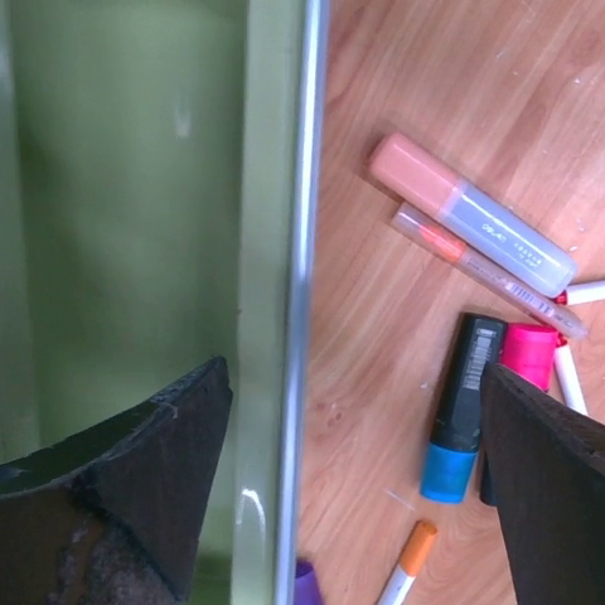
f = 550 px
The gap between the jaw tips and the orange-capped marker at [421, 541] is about 0.205 m.
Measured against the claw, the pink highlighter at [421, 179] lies right.
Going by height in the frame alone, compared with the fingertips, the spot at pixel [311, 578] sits lower.
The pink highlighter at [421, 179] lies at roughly 0.258 m from the camera.
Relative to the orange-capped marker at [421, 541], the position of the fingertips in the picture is higher.
